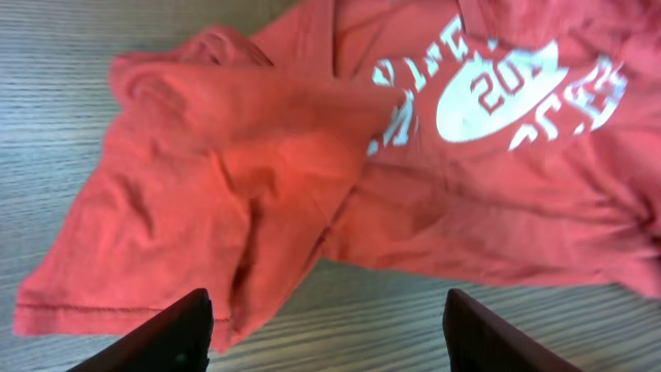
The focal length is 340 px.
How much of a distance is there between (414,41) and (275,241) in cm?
16.3

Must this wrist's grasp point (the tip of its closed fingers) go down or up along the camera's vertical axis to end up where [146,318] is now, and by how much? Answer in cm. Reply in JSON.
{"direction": "down", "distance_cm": 4.5}

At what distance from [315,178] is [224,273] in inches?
3.16

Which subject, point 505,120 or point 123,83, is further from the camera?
point 505,120

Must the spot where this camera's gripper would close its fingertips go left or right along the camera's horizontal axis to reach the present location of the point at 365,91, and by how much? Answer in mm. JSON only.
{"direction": "right", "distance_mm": 22}

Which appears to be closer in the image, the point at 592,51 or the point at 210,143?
the point at 210,143

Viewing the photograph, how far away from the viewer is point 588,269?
30.2cm

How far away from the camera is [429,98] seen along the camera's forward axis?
230 millimetres

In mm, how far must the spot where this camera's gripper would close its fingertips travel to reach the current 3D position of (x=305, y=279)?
136

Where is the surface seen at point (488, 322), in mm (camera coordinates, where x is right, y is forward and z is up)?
(34, 72, -29)

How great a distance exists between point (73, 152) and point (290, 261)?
0.451ft

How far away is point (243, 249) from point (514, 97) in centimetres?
21.7

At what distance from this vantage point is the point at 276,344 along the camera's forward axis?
0.225 metres

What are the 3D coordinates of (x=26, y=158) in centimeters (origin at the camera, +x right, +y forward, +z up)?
(-16.2, 17.6, 1.5)

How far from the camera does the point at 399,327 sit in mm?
251

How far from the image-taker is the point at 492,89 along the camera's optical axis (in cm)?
23.9

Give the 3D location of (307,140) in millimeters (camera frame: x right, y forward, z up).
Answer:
(-14, 203, 28)

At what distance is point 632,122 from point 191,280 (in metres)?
0.388

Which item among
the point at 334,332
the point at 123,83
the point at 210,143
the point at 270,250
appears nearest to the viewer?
the point at 123,83

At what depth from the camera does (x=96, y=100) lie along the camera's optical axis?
0.183m

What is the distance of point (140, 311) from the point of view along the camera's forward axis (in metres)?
0.198

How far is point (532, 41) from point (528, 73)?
3.5 cm

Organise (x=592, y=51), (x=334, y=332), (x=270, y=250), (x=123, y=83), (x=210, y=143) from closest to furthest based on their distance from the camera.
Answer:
(x=123, y=83), (x=210, y=143), (x=270, y=250), (x=334, y=332), (x=592, y=51)

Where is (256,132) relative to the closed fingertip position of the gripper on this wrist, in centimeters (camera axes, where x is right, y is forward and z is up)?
(-4.1, 9.4, 6.4)

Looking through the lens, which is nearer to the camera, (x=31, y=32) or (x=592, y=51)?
(x=31, y=32)

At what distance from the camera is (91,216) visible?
7.14 inches

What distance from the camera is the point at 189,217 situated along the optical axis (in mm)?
197
